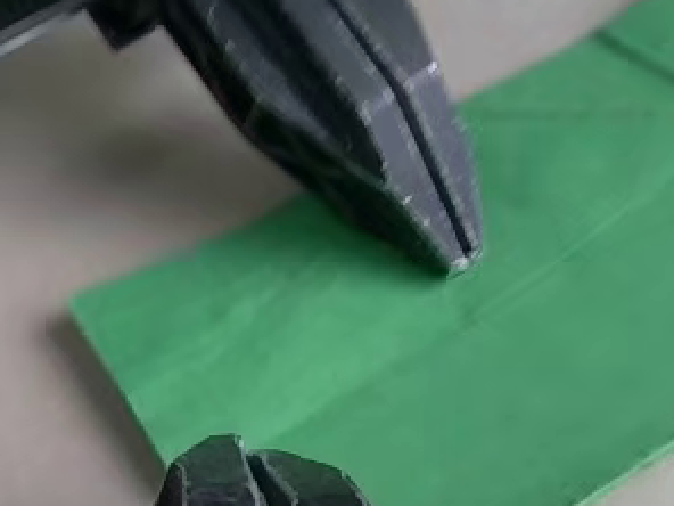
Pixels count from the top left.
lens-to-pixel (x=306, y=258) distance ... 15.0 cm.
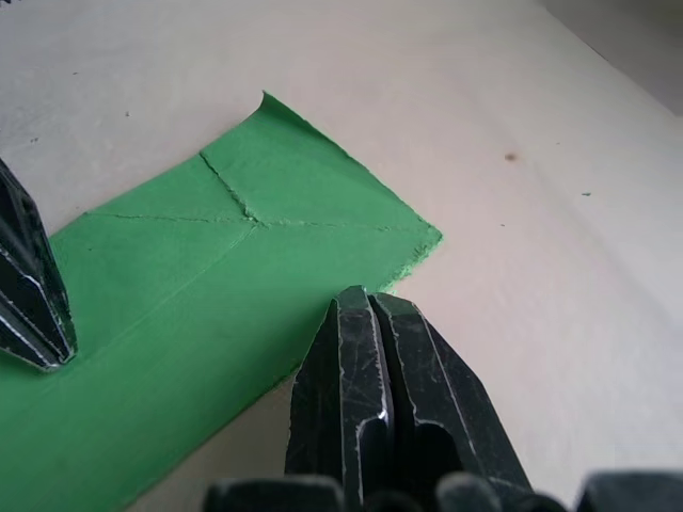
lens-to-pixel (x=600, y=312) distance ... 10.1 cm.
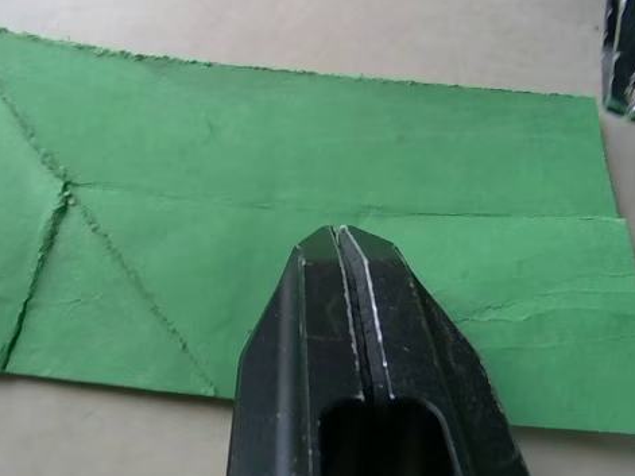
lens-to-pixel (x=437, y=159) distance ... 12.2 cm.
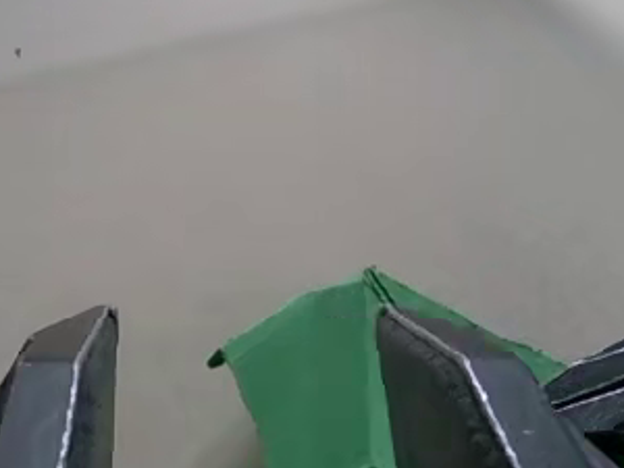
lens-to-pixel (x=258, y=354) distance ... 15.0 cm.
